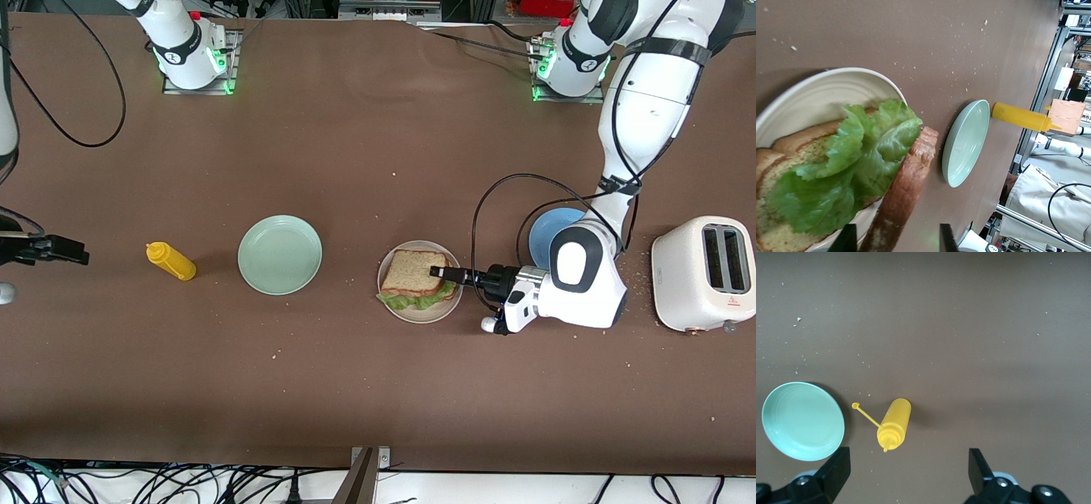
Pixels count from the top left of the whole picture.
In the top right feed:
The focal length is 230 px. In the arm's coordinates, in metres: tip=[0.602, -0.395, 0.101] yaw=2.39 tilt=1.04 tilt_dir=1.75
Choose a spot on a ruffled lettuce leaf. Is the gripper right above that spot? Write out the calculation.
Ruffled lettuce leaf: pixel (848, 168)
Where the gripper would land: (836, 194)
Gap right in the image ≈ 0.019 m
Gap up in the image ≈ 0.015 m
Image right, in the arm's axes = (cos(yaw), sin(yaw)) = (cos(2.39), sin(2.39)) = (-0.731, 0.683)
Image up, in the arm's axes = (-sin(yaw), cos(yaw)) = (-0.683, -0.731)
Move = gap right · image right + gap up · image up = 0.019 · (-0.731, 0.683) + 0.015 · (-0.683, -0.731) = (-0.024, 0.002) m
Target = tip + move = (0.602, -0.395) + (-0.024, 0.002) = (0.578, -0.393) m
Length of the move = √((-0.024)² + 0.002²) = 0.024 m
Lined up (within 0.02 m)? 0.024 ≥ 0.02, so no
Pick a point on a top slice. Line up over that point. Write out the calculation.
Top slice: pixel (898, 204)
Where the gripper would land: (836, 194)
Gap right in the image ≈ 0.005 m
Gap up in the image ≈ 0.027 m (as if seen from straight overhead; perspective puts the point's pixel below the landing spot)
Image right, in the arm's axes = (cos(yaw), sin(yaw)) = (cos(2.39), sin(2.39)) = (-0.731, 0.683)
Image up, in the arm's axes = (-sin(yaw), cos(yaw)) = (-0.683, -0.731)
Move = gap right · image right + gap up · image up = 0.005 · (-0.731, 0.683) + 0.027 · (-0.683, -0.731) = (-0.022, -0.016) m
Target = tip + move = (0.602, -0.395) + (-0.022, -0.016) = (0.580, -0.411) m
Length of the move = √((-0.022)² + (-0.016)²) = 0.027 m
Lined up to begin with (within 0.02 m)? 0.027 ≥ 0.02, so no
